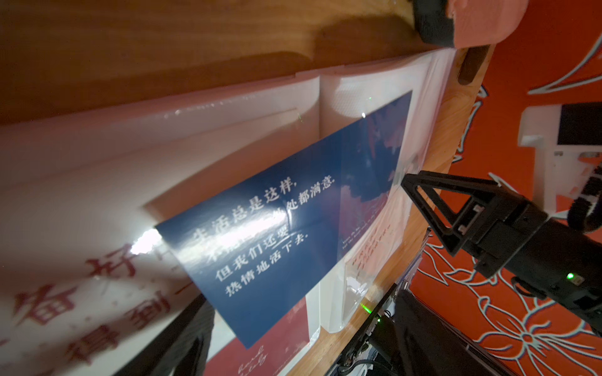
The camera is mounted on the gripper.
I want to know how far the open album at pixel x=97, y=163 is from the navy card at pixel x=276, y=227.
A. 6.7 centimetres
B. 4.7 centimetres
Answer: A
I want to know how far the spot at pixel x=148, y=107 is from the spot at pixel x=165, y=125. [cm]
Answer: 0.7 centimetres.
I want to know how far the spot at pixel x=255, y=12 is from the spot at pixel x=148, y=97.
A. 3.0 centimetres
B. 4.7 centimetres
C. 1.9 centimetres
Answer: B
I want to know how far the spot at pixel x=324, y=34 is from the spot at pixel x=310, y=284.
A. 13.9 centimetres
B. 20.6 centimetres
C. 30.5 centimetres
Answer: A
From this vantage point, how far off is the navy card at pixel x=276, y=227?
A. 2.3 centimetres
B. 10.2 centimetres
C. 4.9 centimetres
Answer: B
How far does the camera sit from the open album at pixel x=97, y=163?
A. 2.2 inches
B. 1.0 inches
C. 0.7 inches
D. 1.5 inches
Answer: A
